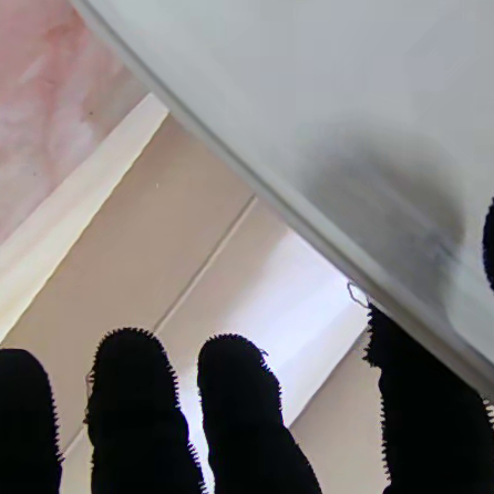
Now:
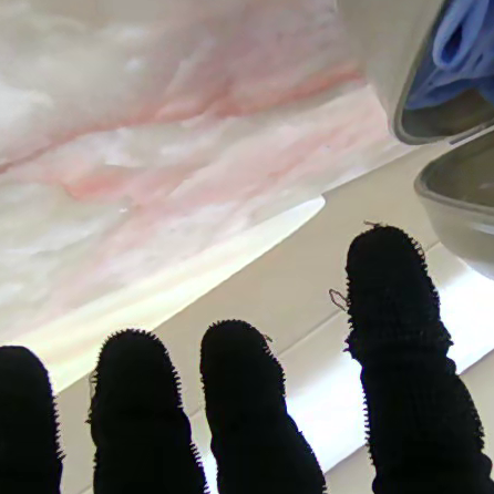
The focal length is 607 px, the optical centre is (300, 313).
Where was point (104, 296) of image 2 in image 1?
out of view
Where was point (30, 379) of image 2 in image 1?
on the gripper
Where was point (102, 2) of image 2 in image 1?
out of view
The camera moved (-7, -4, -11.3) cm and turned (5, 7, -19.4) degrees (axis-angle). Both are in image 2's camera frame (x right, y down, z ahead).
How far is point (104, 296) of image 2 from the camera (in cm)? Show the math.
Match in image 1: out of view, so can't triangulate
Estimated depth ≈ 39.6 cm
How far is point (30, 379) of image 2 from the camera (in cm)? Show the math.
Match in image 1: it moves with the camera, so can't triangulate
Estimated depth ≈ 10.8 cm
